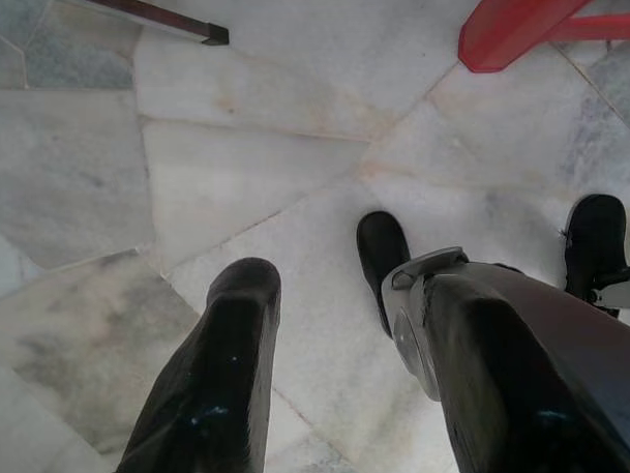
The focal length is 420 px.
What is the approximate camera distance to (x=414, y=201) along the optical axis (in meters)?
0.625

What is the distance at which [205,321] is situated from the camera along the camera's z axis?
73 mm

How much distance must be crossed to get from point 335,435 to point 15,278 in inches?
22.83

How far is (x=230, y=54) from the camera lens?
61.3cm

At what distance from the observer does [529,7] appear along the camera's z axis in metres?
0.431

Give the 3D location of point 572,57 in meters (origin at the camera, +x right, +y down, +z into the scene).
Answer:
(0.367, -0.255, 0.593)

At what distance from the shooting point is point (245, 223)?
0.640 metres

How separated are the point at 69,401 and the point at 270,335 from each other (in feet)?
2.522

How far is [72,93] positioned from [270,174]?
32.7cm

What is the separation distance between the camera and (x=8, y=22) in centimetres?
62.6

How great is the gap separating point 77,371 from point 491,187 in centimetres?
72.4

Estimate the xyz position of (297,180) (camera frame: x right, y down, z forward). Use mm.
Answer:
(-27, -85, 630)

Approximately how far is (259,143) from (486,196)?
34.9 cm

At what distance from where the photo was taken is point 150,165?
2.092ft

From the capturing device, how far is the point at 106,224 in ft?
2.141

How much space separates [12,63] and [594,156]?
88.3 cm

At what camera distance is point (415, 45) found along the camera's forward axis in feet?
1.970

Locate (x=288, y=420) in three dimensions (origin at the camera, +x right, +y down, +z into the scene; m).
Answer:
(-0.043, 0.297, 0.669)
